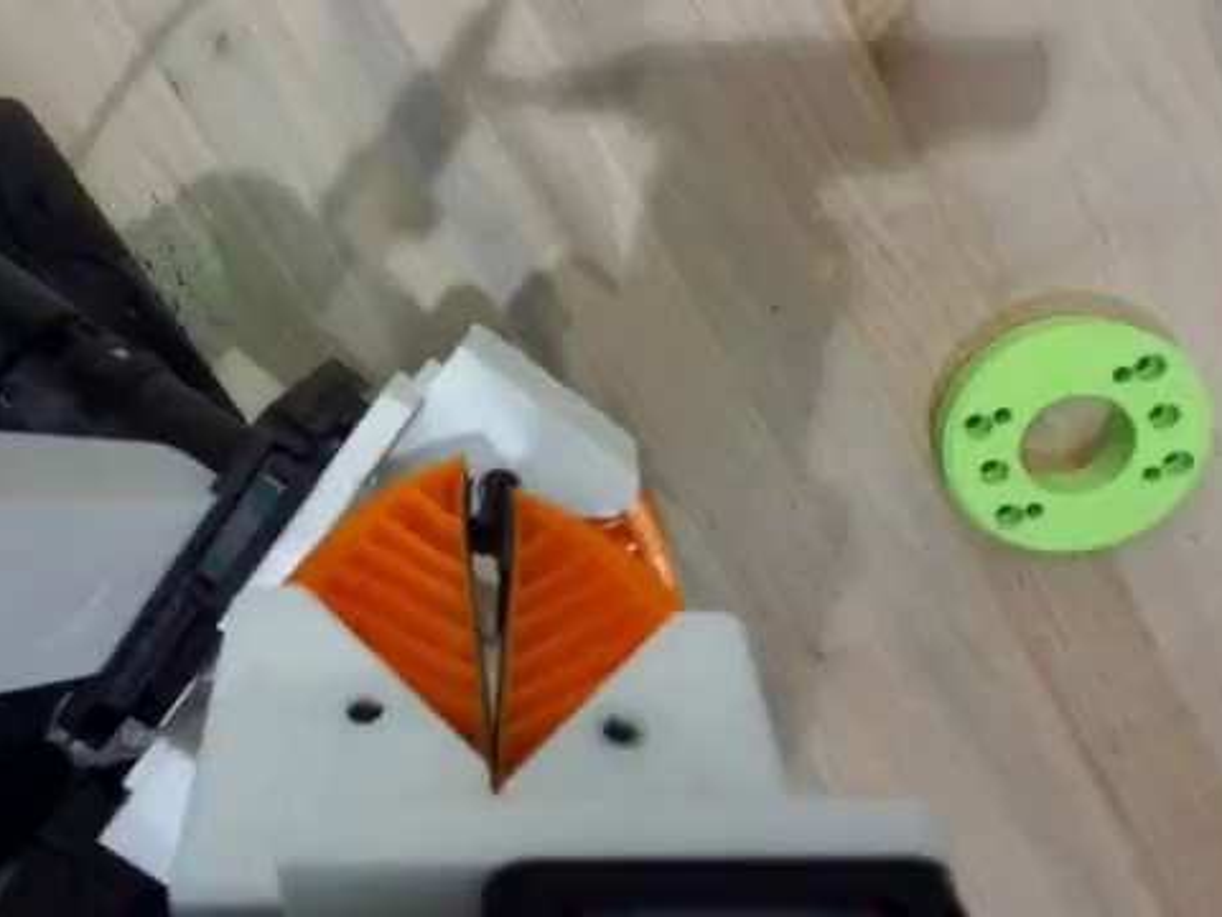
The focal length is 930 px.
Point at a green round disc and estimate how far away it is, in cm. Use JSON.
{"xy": [1073, 505], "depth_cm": 34.4}
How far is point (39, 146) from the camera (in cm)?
38.7
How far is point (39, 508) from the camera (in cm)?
16.9
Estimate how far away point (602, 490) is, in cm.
21.4
